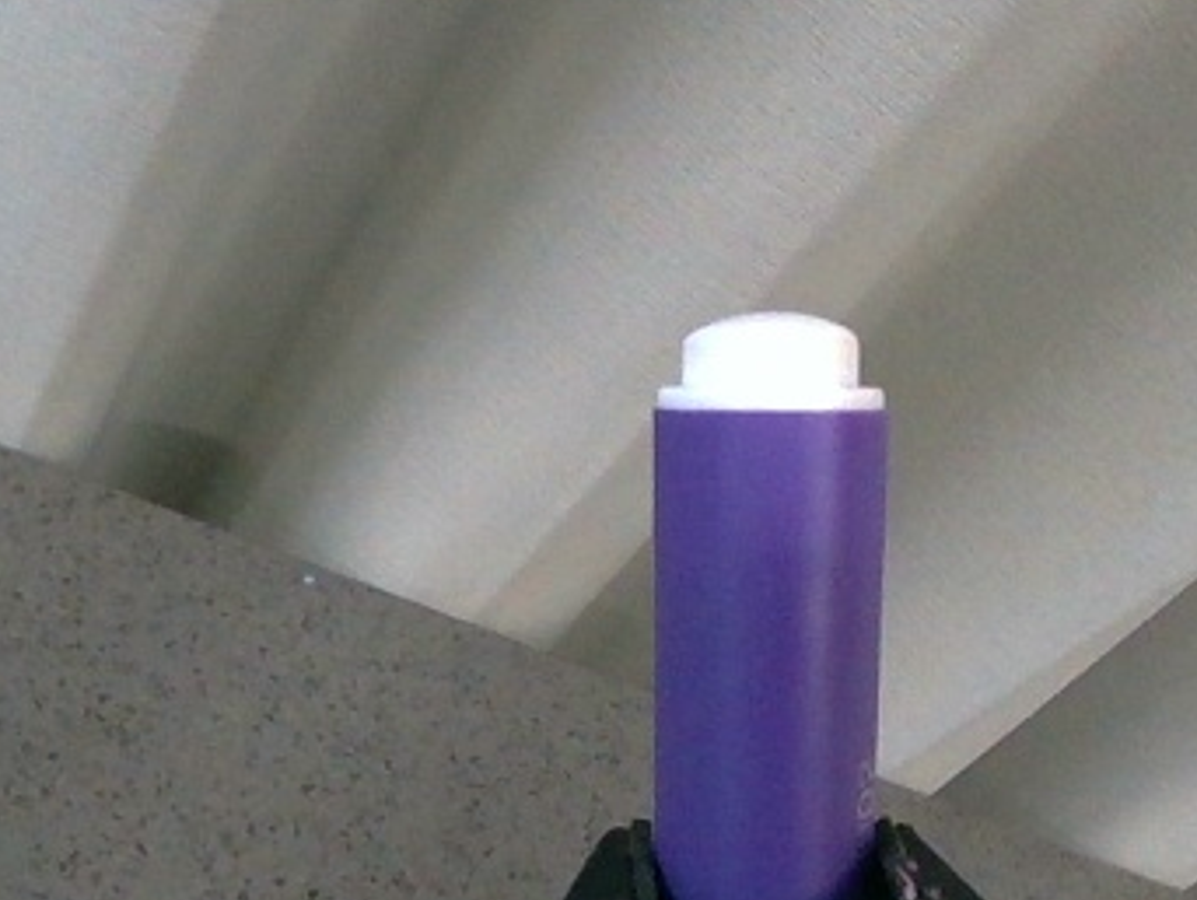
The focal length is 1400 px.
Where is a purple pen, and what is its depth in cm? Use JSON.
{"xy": [768, 439], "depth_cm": 8.5}
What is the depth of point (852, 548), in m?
0.09
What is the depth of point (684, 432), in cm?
8.8
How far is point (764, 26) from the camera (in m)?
0.28
